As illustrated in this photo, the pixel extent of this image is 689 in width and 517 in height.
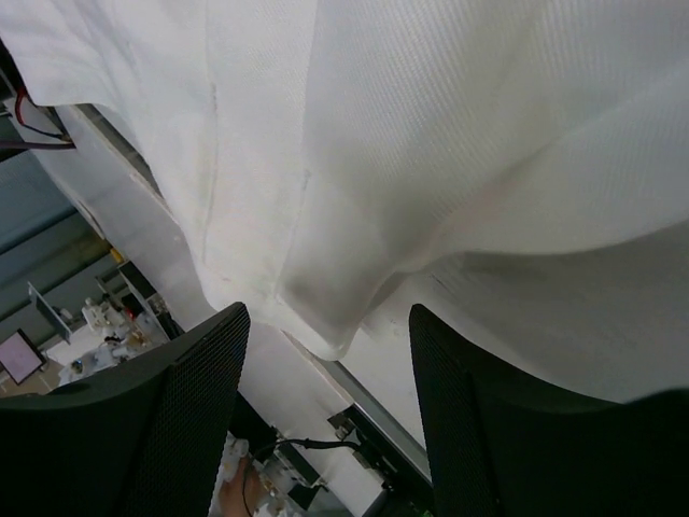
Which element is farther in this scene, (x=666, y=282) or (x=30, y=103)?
(x=30, y=103)

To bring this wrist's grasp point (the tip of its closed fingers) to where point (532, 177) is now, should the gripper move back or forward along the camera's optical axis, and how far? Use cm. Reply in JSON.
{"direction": "back", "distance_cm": 5.0}

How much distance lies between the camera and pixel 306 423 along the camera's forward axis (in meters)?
0.521

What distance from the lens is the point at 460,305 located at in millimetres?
154

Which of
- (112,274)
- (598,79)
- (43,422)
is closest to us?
(43,422)

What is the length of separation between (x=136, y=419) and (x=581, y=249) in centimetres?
10.3

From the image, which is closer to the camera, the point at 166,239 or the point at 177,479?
the point at 177,479

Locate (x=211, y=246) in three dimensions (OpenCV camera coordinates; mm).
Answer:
(-60, -8, 189)

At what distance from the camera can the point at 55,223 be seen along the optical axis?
4.075 m

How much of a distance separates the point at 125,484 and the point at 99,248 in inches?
194.83

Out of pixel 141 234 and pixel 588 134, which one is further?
pixel 141 234

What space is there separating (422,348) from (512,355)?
4.6 cm

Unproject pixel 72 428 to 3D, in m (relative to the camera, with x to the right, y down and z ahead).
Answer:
(-0.035, 0.021, 0.054)

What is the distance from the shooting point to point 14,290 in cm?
391.8

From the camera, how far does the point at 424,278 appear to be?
0.522 ft

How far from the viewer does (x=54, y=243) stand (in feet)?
13.462

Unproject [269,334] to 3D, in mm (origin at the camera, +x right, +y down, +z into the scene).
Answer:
(-65, 60, 364)

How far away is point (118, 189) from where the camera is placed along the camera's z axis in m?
0.453

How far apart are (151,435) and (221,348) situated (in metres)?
0.042

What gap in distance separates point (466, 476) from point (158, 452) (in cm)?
5.9

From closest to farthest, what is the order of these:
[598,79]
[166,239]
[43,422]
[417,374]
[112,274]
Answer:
1. [43,422]
2. [598,79]
3. [417,374]
4. [166,239]
5. [112,274]

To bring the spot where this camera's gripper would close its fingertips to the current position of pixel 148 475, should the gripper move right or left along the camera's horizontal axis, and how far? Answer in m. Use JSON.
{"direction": "left", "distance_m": 0.029}

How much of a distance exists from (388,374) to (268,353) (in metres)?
0.204

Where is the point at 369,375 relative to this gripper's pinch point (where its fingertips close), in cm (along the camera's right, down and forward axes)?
(2.2, 5.3, 11.7)

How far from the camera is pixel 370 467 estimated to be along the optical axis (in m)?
0.371

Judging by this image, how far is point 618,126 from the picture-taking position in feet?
0.264

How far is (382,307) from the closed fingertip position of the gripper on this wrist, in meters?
0.056
